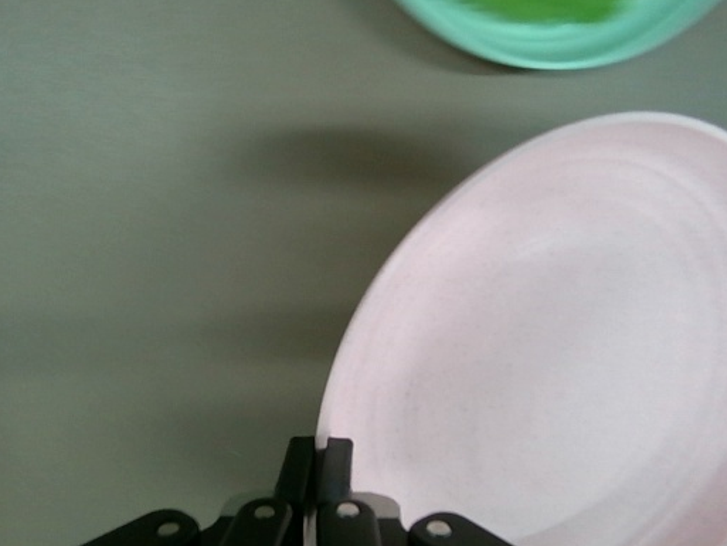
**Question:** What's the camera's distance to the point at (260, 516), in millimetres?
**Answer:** 114 mm.

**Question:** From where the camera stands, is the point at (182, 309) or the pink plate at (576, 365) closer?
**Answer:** The pink plate at (576, 365).

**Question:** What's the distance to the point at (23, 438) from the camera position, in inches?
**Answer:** 10.3 in.

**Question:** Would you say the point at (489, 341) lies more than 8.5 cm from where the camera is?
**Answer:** Yes.

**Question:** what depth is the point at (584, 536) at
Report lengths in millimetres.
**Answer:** 204 mm.

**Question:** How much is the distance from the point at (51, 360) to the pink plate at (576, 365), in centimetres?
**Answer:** 22.9 cm.

